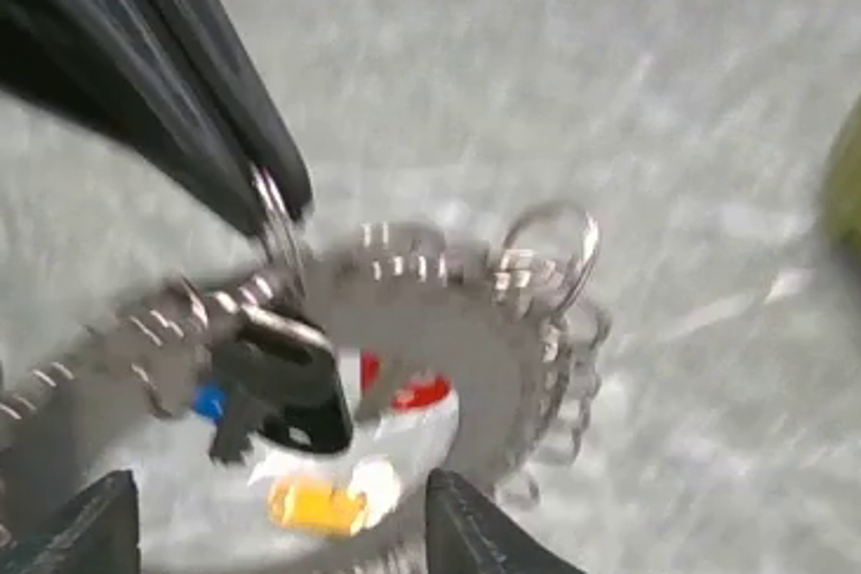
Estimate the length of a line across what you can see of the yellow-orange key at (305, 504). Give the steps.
True size ≈ 4.7 cm
Opposite edges: (269, 498), (366, 515)
Apparent size = √((366 − 269)² + (515 − 498)²) = 98 px
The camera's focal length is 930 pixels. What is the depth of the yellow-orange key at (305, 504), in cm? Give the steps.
Distance = focal length × true size / apparent size = 930 × 4.7 / 98 = 44.6 cm
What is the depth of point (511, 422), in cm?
18.3
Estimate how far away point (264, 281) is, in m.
0.147
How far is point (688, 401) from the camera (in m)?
0.473
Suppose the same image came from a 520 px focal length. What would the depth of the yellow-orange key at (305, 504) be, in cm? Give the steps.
Distance = focal length × true size / apparent size = 520 × 4.7 / 98 = 24.9 cm
